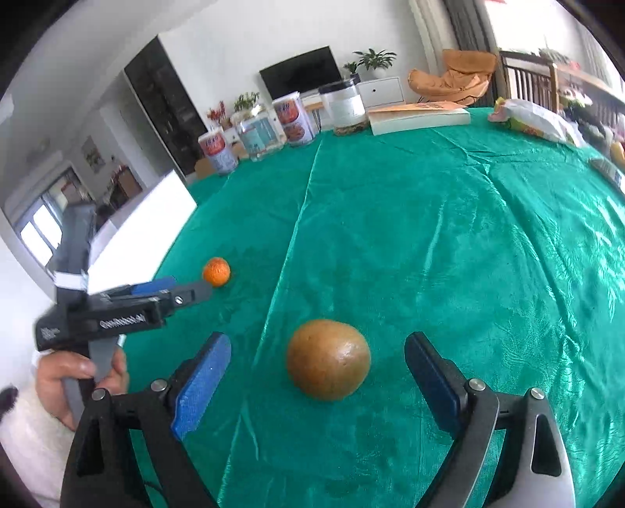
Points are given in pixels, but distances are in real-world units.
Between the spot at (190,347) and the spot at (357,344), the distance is 17.1 centimeters.
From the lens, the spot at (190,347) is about 20.4 centimeters away.
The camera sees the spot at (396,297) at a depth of 16.7 centimeters.
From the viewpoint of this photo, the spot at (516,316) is 11.8 centimeters away.
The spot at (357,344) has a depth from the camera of 12.1 centimeters.
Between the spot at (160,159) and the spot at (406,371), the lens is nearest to the spot at (406,371).
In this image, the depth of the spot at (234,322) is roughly 20.7 centimeters.
